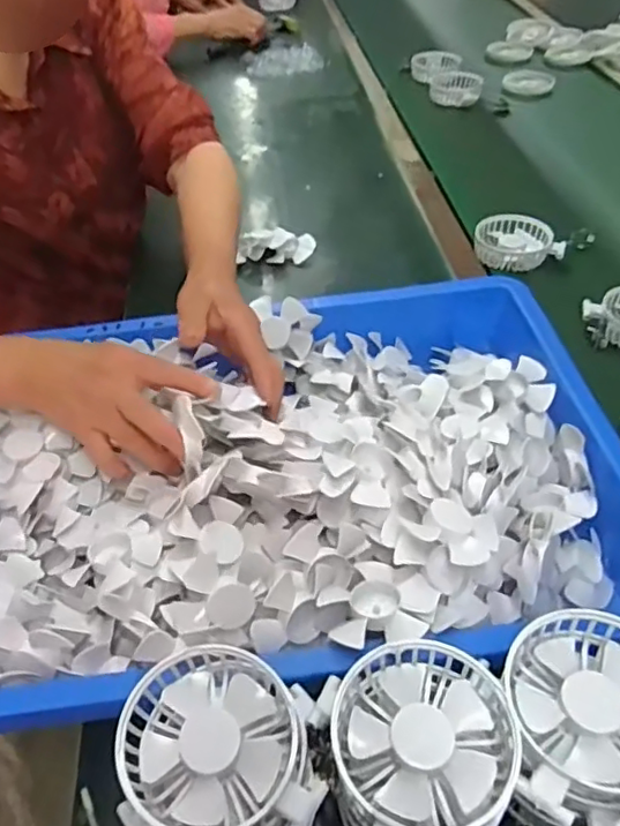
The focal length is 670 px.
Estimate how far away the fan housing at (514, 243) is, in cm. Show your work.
Opposite edges: (473, 243), (567, 243)
True size ~ 11.6 cm
Size in pixels = 567 - 473 = 94 px
Depth = focal length * true size / size in pixels = 670 * 11.6 / 94 = 82.7 cm
